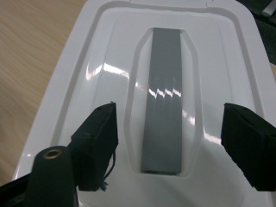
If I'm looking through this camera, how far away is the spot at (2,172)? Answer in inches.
It's about 9.8 inches away.

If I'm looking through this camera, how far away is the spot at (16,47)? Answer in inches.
It's about 13.8 inches away.

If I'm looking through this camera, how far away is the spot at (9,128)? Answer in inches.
It's about 10.9 inches away.

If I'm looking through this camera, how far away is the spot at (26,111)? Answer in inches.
It's about 11.3 inches away.

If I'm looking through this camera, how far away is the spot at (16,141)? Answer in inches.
It's about 10.5 inches away.

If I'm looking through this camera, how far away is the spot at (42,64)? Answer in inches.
It's about 12.9 inches away.

